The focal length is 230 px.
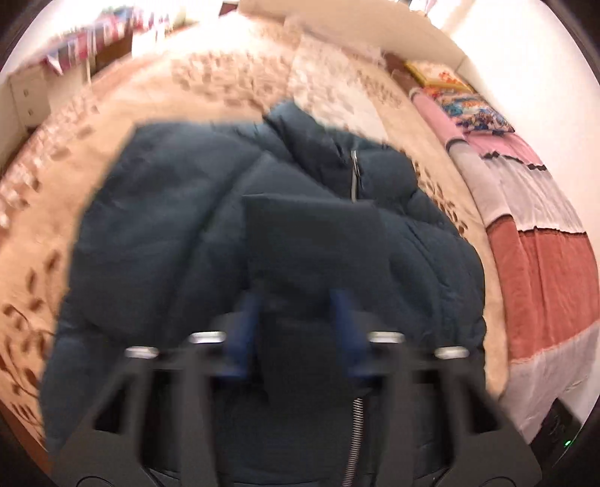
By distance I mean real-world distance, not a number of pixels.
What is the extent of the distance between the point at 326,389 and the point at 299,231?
106mm

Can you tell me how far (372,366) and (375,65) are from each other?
5.125 feet

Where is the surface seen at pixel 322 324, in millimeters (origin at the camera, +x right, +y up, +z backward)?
(15, -49, -127)

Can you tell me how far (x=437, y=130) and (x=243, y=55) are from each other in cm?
72.1

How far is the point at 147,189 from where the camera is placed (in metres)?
0.158

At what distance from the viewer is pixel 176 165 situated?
0.564 feet

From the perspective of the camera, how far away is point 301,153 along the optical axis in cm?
25.6

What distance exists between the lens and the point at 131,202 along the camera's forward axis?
143mm

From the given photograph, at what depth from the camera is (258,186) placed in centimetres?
16.4

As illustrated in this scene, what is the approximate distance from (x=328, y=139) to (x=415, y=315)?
0.747ft

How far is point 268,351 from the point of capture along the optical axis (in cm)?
12.0

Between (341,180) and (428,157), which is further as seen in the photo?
(428,157)

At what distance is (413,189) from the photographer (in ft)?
1.040

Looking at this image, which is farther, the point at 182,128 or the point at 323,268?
the point at 182,128

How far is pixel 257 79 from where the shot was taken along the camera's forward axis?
39.0 centimetres

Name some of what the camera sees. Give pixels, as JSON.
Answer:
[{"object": "pillow", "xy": [474, 109]}]

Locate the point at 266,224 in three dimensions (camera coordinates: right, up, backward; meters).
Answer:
(-0.017, 0.009, -0.127)
